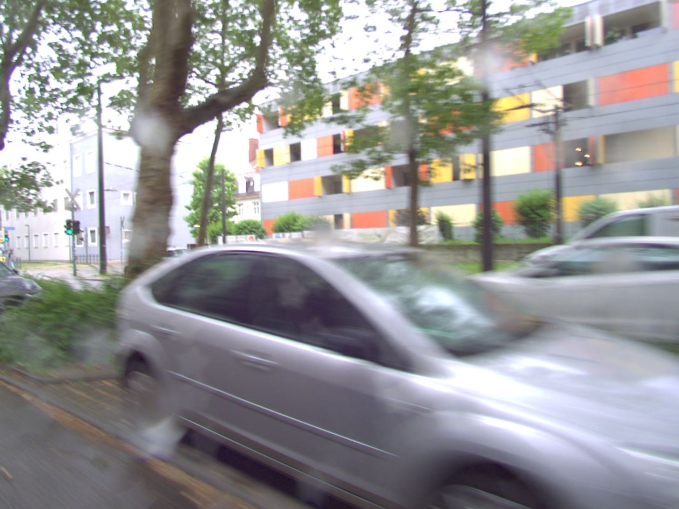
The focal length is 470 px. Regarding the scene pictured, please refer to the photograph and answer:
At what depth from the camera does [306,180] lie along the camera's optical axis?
34521mm

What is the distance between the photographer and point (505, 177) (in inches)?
1038

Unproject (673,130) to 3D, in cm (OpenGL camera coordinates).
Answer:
(1470, 533, -2222)

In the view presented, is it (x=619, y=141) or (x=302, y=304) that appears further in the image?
(x=619, y=141)

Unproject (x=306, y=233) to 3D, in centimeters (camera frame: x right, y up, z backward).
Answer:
(-211, 130, -2933)

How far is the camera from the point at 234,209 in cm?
3728

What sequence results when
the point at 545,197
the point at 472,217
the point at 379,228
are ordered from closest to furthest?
the point at 545,197 → the point at 472,217 → the point at 379,228

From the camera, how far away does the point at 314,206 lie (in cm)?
3324

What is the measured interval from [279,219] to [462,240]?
14576 millimetres

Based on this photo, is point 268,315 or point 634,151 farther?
point 634,151

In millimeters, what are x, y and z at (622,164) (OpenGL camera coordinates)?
(14164, 4414, -25038)

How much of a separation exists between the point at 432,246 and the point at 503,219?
536 cm

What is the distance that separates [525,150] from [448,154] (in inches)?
616

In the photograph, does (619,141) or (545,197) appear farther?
(545,197)

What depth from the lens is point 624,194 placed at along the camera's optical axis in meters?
23.3

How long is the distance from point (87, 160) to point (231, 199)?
69.7ft

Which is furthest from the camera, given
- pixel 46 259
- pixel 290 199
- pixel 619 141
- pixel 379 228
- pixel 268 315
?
pixel 46 259

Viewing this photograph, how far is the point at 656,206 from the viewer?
22669 millimetres

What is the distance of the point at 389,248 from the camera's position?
25.0 m

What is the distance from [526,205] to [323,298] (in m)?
21.9

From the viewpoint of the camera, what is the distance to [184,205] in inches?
2029

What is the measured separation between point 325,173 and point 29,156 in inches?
779

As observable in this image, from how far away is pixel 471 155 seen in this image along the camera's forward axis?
38.7 feet
